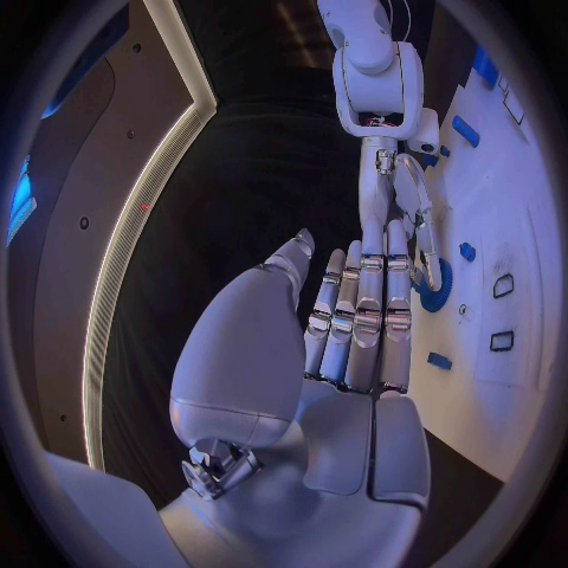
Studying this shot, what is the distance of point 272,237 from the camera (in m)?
0.677

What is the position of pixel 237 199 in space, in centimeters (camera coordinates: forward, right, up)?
(77.9, -25.6, 36.3)

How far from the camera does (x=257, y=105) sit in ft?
3.531

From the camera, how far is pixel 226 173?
86.0cm

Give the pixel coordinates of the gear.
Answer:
[434,303]

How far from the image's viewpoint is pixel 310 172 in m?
0.735

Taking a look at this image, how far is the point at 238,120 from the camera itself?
3.456 ft

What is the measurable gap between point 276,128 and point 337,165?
52.7 cm

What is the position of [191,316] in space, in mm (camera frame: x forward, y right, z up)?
(657, -434, -115)

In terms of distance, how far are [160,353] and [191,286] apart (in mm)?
326

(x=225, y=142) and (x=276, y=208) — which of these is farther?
(x=225, y=142)

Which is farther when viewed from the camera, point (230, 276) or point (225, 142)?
point (225, 142)

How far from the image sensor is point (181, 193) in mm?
914

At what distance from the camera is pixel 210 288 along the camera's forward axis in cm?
67.4

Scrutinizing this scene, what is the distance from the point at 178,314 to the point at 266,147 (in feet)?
3.002

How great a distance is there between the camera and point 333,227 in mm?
632

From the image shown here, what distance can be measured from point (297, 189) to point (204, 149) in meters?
0.927
